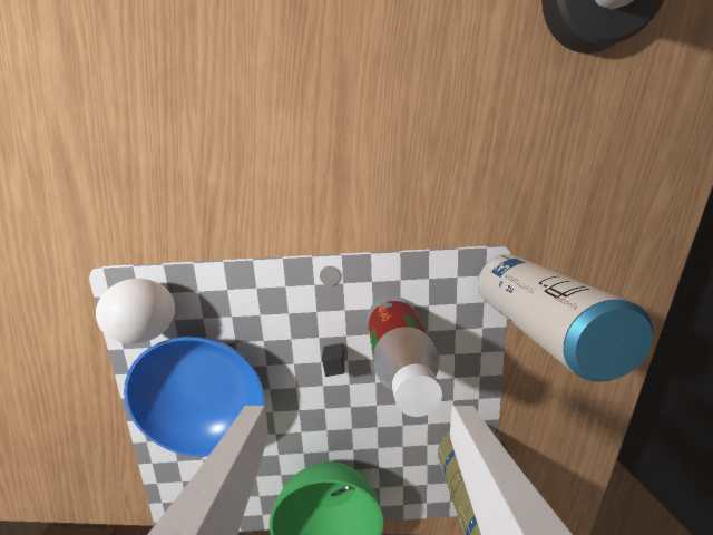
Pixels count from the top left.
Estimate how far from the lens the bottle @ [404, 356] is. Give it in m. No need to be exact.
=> It's roughly 0.22 m from the lens.
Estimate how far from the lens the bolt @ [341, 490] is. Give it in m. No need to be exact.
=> It's roughly 0.36 m from the lens.
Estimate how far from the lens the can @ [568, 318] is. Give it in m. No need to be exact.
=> It's roughly 0.19 m from the lens.
